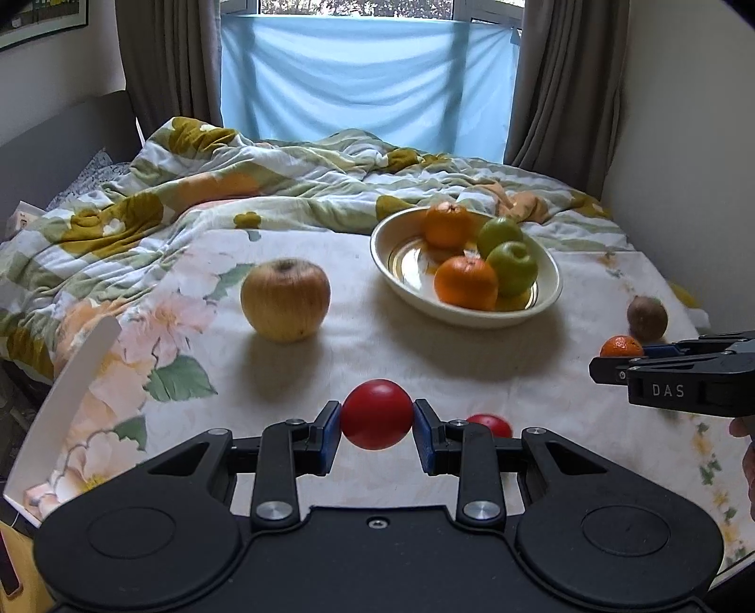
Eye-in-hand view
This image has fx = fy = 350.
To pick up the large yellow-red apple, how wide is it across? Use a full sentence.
The true width of the large yellow-red apple is 7 cm.
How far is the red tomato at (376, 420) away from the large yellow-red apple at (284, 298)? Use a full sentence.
The distance from the red tomato to the large yellow-red apple is 14 cm.
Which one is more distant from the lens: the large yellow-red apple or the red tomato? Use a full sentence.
Between the large yellow-red apple and the red tomato, the greater distance from the camera belongs to the large yellow-red apple.
